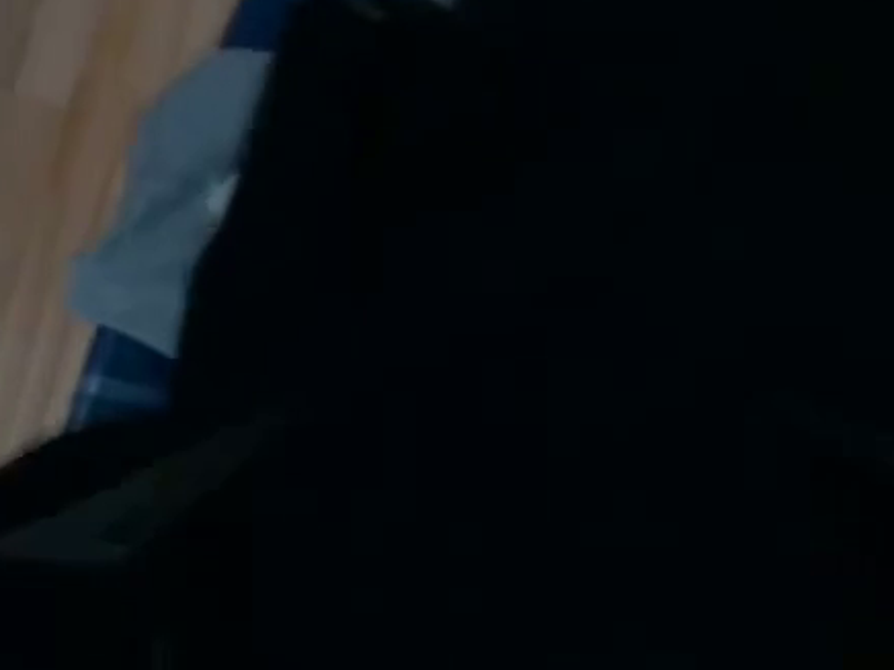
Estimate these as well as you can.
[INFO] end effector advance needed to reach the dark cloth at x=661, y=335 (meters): 0.072
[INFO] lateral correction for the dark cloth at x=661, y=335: right
